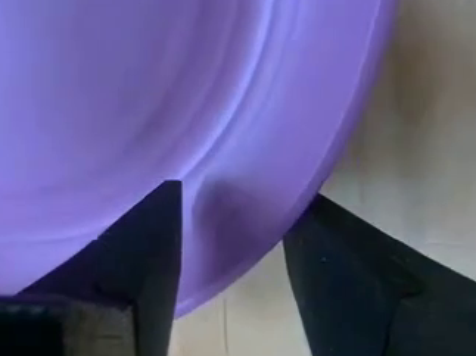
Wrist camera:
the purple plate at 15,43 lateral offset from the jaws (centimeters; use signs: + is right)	-5.2
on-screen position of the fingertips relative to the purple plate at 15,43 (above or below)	below
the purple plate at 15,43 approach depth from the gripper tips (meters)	0.015
